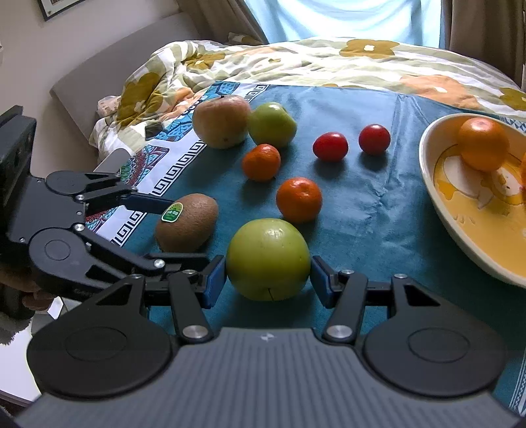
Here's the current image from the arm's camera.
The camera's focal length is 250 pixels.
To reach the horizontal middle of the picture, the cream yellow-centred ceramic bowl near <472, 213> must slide left.
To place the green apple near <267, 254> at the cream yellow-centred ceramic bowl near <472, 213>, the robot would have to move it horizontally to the right in the image.
